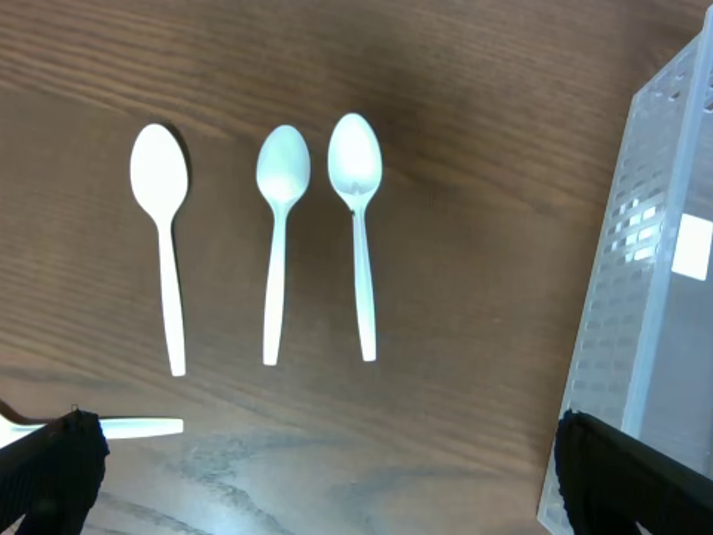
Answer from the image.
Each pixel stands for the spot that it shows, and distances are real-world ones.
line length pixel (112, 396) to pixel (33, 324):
71 mm
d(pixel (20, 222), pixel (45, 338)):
82 mm
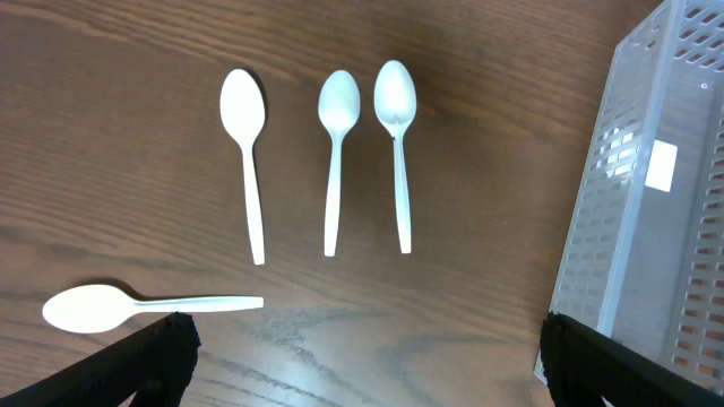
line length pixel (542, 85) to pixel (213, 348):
376 mm
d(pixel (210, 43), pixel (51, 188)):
189 mm
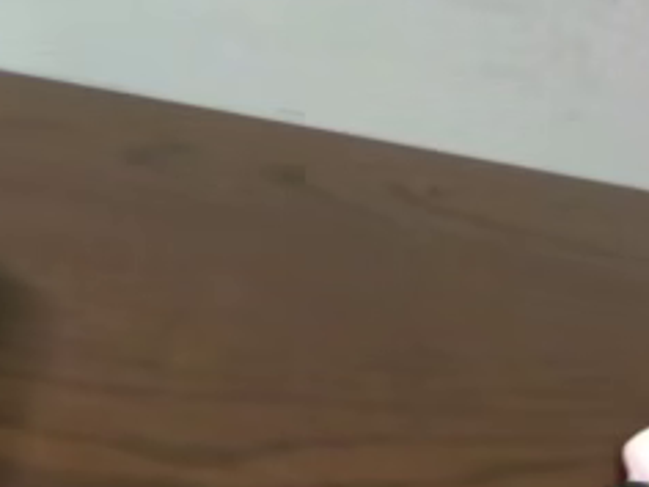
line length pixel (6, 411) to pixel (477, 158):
427 mm
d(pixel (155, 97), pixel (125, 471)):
346 mm
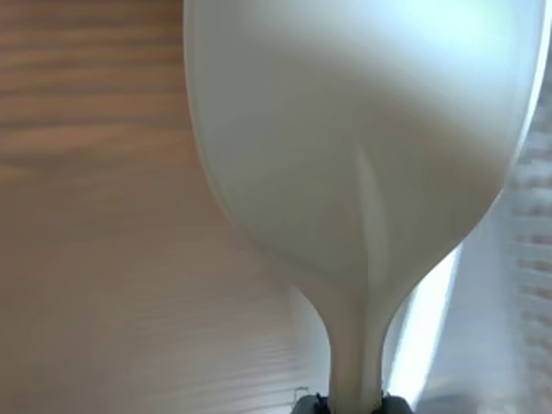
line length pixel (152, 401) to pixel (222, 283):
69 mm
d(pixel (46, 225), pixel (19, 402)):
89 mm
